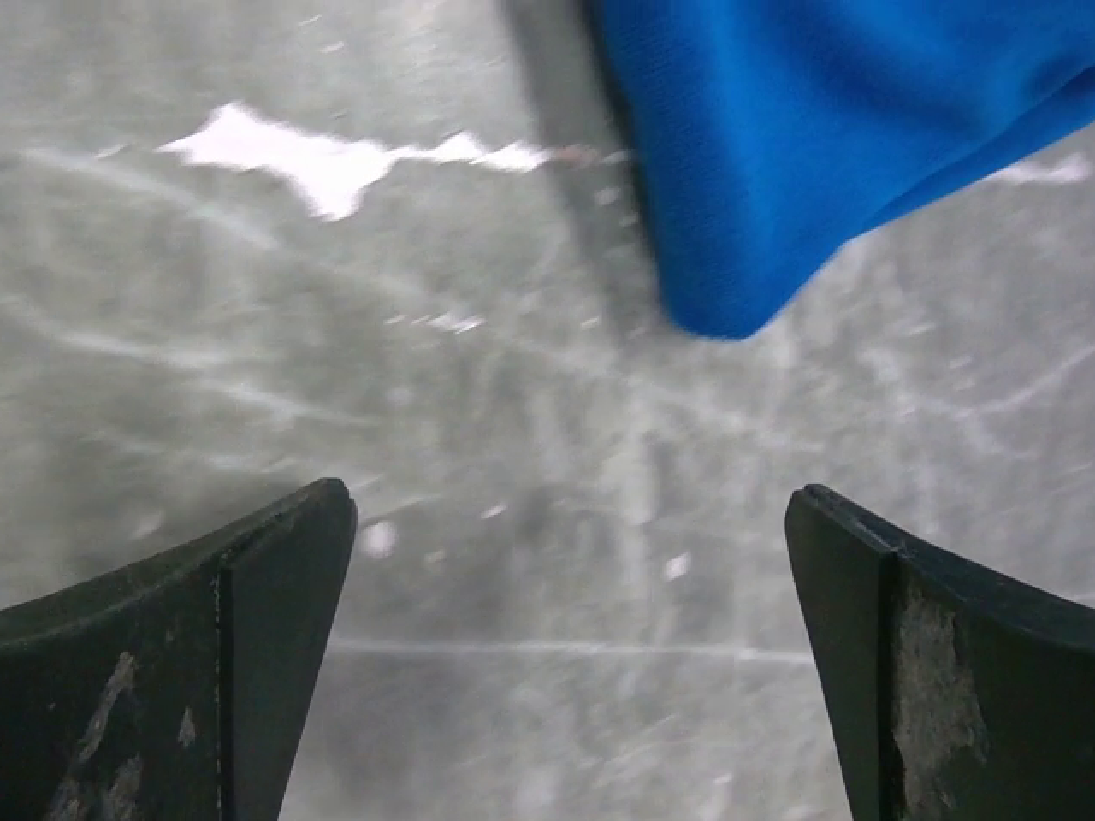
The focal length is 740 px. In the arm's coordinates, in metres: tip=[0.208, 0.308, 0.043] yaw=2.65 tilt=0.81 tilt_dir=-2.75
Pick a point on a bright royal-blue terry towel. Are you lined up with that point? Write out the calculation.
Bright royal-blue terry towel: at (822, 110)
Spot straight below the gripper: (487, 448)
Offset right in the image: about 0.089 m
Offset up in the image: about 0.080 m
Image right, in the arm's axes = (cos(yaw), sin(yaw)) = (cos(2.65), sin(2.65)) = (-0.882, 0.472)
Image up, in the arm's axes = (-sin(yaw), cos(yaw)) = (-0.472, -0.882)
Move = offset right * image right + offset up * image up = 0.089 * (-0.882, 0.472) + 0.080 * (-0.472, -0.882) = (-0.116, -0.029) m
New position = tip + move = (0.208, 0.308) + (-0.116, -0.029) = (0.092, 0.279) m
Distance to move = sqrt((-0.116)^2 + (-0.029)^2) = 0.120 m
Lined up (within 0.02 m)? 0.120 >= 0.02, so no
